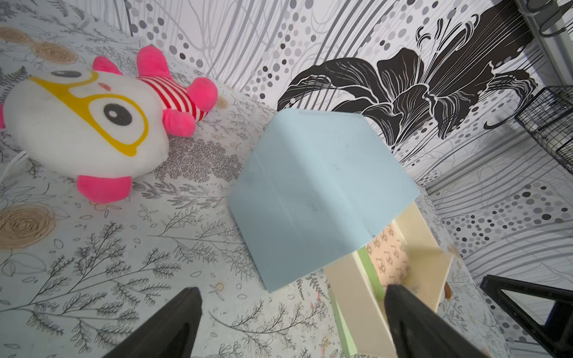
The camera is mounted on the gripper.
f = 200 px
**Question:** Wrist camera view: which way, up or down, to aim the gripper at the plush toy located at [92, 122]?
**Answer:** up

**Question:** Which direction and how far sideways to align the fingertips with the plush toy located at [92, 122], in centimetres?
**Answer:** 17.5 cm to the left

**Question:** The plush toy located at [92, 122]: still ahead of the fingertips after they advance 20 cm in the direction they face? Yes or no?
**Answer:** no

